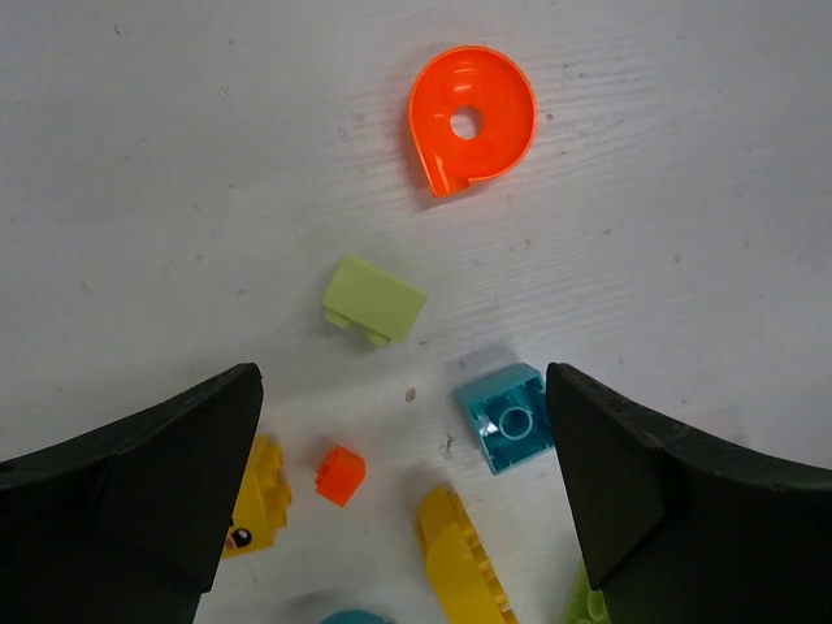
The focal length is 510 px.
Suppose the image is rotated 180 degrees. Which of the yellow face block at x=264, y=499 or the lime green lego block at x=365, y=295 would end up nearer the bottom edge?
the lime green lego block

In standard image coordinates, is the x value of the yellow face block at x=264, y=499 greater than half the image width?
no

